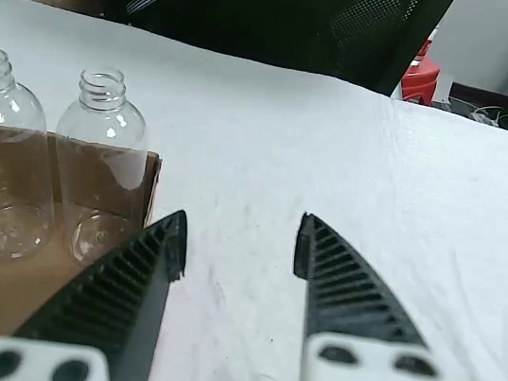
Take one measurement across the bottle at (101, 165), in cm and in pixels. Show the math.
Real size ≈ 4.2 cm
Edges: (59, 167), (145, 163)
Size in the image = sqrt((145 - 59)^2 + (167 - 163)^2) = 86 px
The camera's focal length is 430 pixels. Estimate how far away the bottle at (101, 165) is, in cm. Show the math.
Depth = focal length * real size / size in the image = 430 * 4.2 / 86 = 21.0 cm
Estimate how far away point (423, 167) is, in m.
0.355
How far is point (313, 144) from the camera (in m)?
0.356
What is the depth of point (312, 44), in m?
0.550
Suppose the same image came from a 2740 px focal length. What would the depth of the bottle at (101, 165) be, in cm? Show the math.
Depth = focal length * real size / size in the image = 2740 * 4.2 / 86 = 133.8 cm
